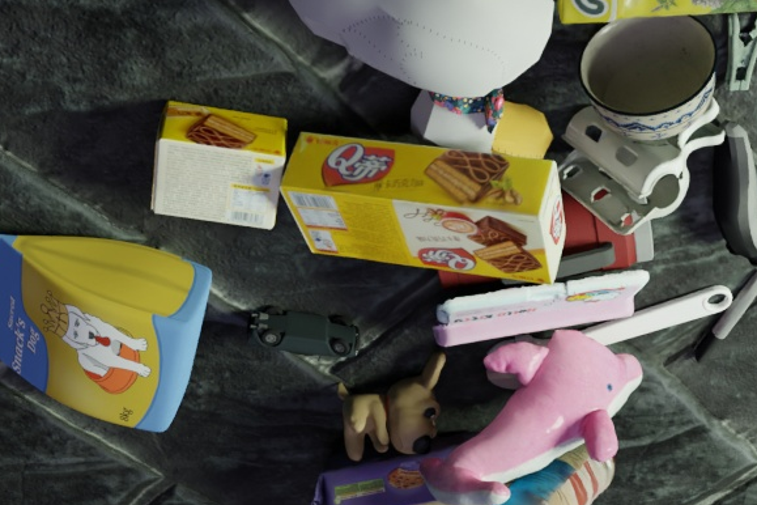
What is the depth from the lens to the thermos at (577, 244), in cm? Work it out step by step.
Opposite edges: (437, 274), (653, 248)
Actual span parallel to the image plane ≈ 20.2 cm
Apparent span = sqrt((653 - 437)^2 + (274 - 248)^2) = 218 px
Focal length ≈ 1200 px
Depth = focal length * actual span / apparent span = 1200 * 20.2 / 218 = 111.2 cm
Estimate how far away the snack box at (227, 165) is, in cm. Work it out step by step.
Opposite edges: (154, 156), (282, 175)
Actual span parallel to the image plane ≈ 11.3 cm
Apparent span = sqrt((282 - 154)^2 + (175 - 156)^2) = 129 px
Depth = focal length * actual span / apparent span = 1200 * 11.3 / 129 = 105.1 cm
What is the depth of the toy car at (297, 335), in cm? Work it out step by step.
Opposite edges: (248, 325), (358, 340)
Actual span parallel to the image plane ≈ 11.2 cm
Apparent span = sqrt((358 - 248)^2 + (340 - 325)^2) = 111 px
Depth = focal length * actual span / apparent span = 1200 * 11.2 / 111 = 121.1 cm
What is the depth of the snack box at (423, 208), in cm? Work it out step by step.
Opposite edges: (281, 192), (566, 224)
Actual span parallel to the image plane ≈ 24.8 cm
Apparent span = sqrt((566 - 281)^2 + (224 - 192)^2) = 287 px
Depth = focal length * actual span / apparent span = 1200 * 24.8 / 287 = 103.7 cm
